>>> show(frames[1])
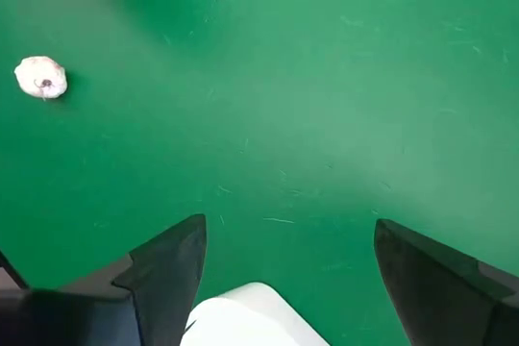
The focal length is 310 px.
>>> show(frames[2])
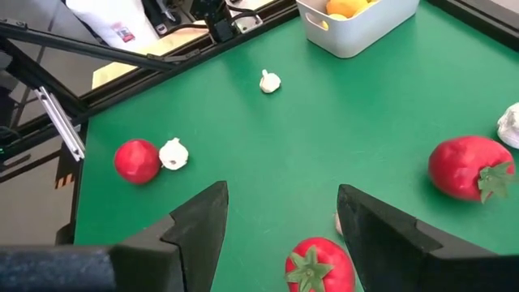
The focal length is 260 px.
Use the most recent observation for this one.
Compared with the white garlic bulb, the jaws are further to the left in the image.
